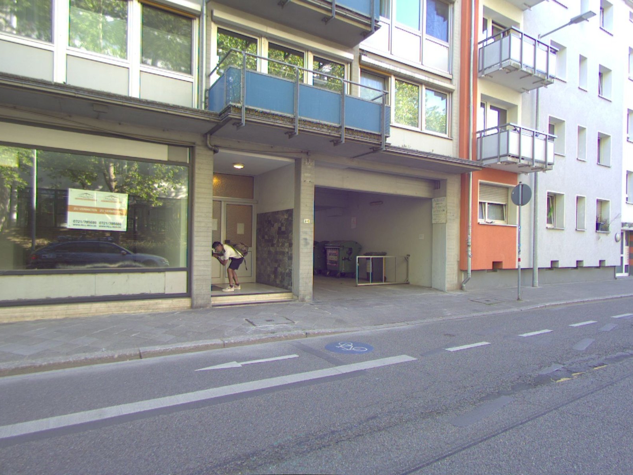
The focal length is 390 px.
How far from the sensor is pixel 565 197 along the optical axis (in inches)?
628

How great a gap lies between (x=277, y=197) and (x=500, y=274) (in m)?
8.59

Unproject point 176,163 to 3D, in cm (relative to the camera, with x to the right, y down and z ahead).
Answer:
(-297, -151, 815)

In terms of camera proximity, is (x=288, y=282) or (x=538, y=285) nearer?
(x=288, y=282)

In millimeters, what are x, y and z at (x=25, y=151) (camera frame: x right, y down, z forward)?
(-5425, -1532, 7021)

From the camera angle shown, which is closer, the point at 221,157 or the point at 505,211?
the point at 221,157

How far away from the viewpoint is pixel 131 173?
9404mm

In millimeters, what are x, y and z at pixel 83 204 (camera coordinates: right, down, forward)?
(-4340, -590, 7061)

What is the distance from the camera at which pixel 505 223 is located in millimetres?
13744

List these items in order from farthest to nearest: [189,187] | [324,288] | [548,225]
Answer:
[548,225]
[324,288]
[189,187]

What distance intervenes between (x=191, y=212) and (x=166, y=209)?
193 cm

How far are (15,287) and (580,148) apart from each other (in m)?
19.5

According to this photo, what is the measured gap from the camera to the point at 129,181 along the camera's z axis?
35.2 feet

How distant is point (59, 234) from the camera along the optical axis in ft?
60.2

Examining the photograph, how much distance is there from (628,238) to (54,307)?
23.7 meters

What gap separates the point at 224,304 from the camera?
8.28m

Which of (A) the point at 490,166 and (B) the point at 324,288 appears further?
(A) the point at 490,166

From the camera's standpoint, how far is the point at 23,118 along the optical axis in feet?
21.5

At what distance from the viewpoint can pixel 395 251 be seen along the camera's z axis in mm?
14266

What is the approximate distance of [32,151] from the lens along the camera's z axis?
23.1 ft

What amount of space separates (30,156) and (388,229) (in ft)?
36.1

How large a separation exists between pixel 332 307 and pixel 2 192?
9.51 meters

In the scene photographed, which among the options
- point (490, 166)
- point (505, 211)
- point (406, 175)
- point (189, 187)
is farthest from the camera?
point (505, 211)
